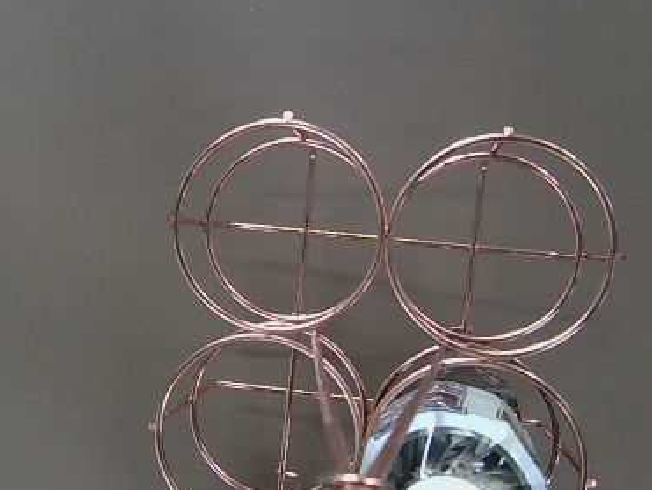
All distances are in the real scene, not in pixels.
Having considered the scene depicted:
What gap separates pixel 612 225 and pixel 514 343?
3.40 inches

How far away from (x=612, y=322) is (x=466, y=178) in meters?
0.116

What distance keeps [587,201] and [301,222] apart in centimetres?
16.2

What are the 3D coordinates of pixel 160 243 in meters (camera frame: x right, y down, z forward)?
(-0.096, -0.001, 0.470)

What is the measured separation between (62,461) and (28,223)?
141 millimetres

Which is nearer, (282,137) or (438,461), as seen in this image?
(438,461)

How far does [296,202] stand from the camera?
475 mm

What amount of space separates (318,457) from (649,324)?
0.661 ft

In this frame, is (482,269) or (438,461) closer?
(438,461)

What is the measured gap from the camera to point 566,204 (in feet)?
1.573

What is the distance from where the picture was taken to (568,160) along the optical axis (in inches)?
18.89

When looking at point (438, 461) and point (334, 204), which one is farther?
point (334, 204)

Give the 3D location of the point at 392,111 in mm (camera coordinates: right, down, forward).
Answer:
(38, -76, 479)

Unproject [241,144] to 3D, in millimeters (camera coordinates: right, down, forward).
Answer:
(-49, -58, 475)

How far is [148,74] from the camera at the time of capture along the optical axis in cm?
47.5

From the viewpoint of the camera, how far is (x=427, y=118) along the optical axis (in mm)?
480

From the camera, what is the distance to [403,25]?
1.583ft

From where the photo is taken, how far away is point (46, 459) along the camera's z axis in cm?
46.0

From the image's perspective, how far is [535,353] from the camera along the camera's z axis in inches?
18.41

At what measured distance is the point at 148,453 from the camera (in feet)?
1.519

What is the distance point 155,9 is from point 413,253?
0.206 metres
